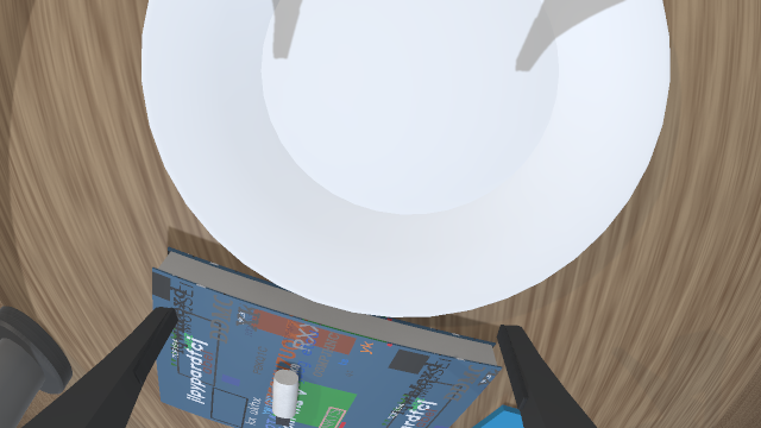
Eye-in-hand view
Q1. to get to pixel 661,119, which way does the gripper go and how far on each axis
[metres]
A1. Right 0.122 meters, up 0.042 meters, forward 0.060 meters.

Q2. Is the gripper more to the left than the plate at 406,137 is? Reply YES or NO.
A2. YES.

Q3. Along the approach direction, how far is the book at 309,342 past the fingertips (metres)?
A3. Approx. 0.066 meters.

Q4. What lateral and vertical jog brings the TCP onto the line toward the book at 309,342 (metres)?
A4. Left 0.023 meters, down 0.073 meters.

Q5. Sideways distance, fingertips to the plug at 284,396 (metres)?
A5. Left 0.039 meters.

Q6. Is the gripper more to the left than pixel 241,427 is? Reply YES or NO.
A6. NO.

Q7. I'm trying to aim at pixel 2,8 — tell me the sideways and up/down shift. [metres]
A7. Left 0.184 meters, up 0.108 meters.

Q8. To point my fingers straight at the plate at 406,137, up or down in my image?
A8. Up.

